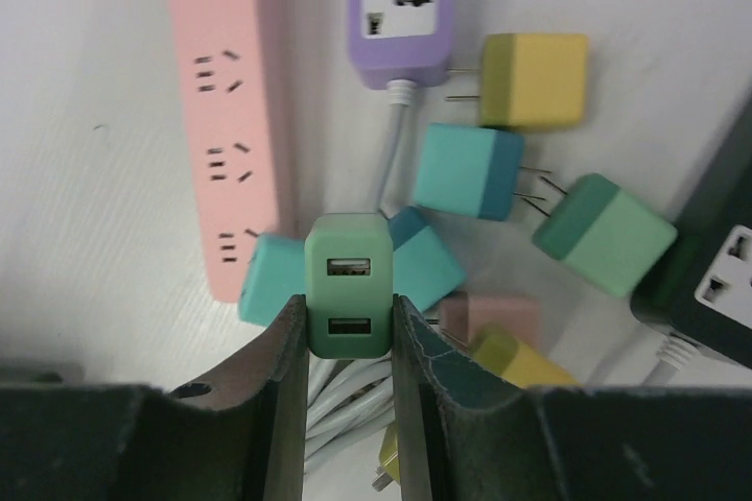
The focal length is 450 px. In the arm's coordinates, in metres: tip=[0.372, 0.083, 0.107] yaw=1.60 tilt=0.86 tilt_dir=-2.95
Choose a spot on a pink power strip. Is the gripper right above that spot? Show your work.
Pink power strip: pixel (227, 30)
Spot straight below the gripper: (351, 302)
Error right in the picture ≈ -0.068 m
Error up in the picture ≈ 0.116 m
Picture right, in the arm's axes = (cos(yaw), sin(yaw)) = (cos(1.60), sin(1.60)) = (-0.029, 1.000)
Picture up, in the arm's axes = (-sin(yaw), cos(yaw)) = (-1.000, -0.029)
Move = error right × picture right + error up × picture up = -0.068 × (-0.029, 1.000) + 0.116 × (-1.000, -0.029) = (-0.114, -0.071) m
New position = tip + move = (0.372, 0.083) + (-0.114, -0.071) = (0.258, 0.012) m
Distance to move = √((-0.114)² + (-0.071)²) = 0.134 m
Lined up (within 0.02 m)? 0.134 ≥ 0.02, so no
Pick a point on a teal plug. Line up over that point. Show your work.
Teal plug: pixel (350, 240)
Spot straight below the gripper: (351, 302)
Error right in the picture ≈ 0.004 m
Error up in the picture ≈ 0.021 m
Picture right, in the arm's axes = (cos(yaw), sin(yaw)) = (cos(1.60), sin(1.60)) = (-0.029, 1.000)
Picture up, in the arm's axes = (-sin(yaw), cos(yaw)) = (-1.000, -0.029)
Move = error right × picture right + error up × picture up = 0.004 × (-0.029, 1.000) + 0.021 × (-1.000, -0.029) = (-0.021, 0.003) m
New position = tip + move = (0.372, 0.083) + (-0.021, 0.003) = (0.351, 0.086) m
Distance to move = √((-0.021)² + 0.003²) = 0.021 m
Lined up before moving (within 0.02 m)? 0.021 ≥ 0.02, so no
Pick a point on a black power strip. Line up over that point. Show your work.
Black power strip: pixel (719, 291)
Spot straight below the gripper: (351, 302)
Error right in the picture ≈ 0.138 m
Error up in the picture ≈ 0.000 m
Picture right, in the arm's axes = (cos(yaw), sin(yaw)) = (cos(1.60), sin(1.60)) = (-0.029, 1.000)
Picture up, in the arm's axes = (-sin(yaw), cos(yaw)) = (-1.000, -0.029)
Move = error right × picture right + error up × picture up = 0.138 × (-0.029, 1.000) + 0.000 × (-1.000, -0.029) = (-0.004, 0.138) m
New position = tip + move = (0.372, 0.083) + (-0.004, 0.138) = (0.368, 0.221) m
Distance to move = √((-0.004)² + 0.138²) = 0.138 m
Lined up before moving (within 0.02 m)? 0.138 ≥ 0.02, so no
